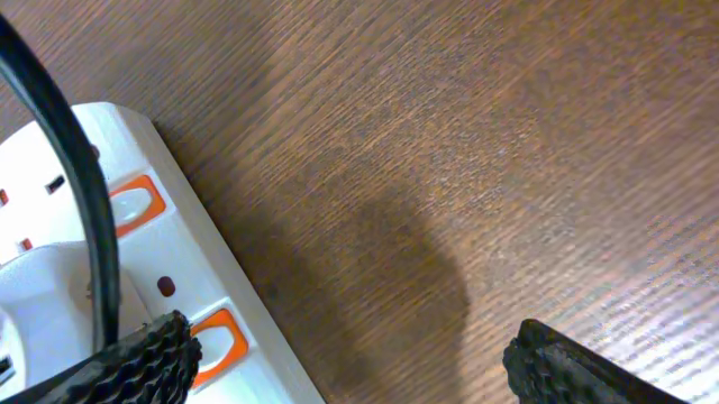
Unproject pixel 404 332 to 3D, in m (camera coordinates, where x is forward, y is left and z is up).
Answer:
(0.124, -0.017, -0.045)

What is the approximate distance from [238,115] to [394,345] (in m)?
0.106

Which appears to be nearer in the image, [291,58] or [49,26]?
[291,58]

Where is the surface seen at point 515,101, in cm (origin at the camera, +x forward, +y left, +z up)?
(12.4, -5.4, 3.4)

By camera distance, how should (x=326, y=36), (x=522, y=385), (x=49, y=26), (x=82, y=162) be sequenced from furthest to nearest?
1. (x=49, y=26)
2. (x=326, y=36)
3. (x=522, y=385)
4. (x=82, y=162)

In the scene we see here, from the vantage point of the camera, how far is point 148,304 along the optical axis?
0.371 feet

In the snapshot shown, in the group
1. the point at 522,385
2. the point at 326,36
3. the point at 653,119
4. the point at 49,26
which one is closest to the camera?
the point at 522,385

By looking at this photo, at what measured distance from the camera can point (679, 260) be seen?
110 millimetres

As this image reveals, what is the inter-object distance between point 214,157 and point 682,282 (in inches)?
6.50

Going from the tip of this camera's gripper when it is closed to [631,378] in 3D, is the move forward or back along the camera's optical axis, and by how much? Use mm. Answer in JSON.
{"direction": "back", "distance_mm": 33}

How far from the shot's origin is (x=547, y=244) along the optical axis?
0.386 feet

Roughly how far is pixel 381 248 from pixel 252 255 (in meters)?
0.049

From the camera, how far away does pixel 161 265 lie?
11.6 cm

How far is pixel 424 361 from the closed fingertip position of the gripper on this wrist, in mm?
40

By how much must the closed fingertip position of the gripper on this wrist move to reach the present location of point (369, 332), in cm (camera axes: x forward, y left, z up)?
(3.2, -0.5, -1.1)

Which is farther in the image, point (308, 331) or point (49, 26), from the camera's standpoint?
point (49, 26)

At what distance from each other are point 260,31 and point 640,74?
13.8 cm

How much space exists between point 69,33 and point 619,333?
254 mm

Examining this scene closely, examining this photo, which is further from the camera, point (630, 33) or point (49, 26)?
point (49, 26)

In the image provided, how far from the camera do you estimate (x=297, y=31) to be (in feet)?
0.475

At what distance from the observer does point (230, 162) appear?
0.144 meters

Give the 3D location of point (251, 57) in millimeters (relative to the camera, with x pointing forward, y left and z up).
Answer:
(148, 43, 58)

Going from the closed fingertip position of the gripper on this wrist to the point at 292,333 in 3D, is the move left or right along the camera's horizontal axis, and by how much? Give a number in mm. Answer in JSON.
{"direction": "left", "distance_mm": 23}

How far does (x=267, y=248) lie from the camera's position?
0.450ft

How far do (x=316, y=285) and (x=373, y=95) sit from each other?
73 mm

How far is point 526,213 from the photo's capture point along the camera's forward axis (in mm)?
120

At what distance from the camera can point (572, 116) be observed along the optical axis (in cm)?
12.0
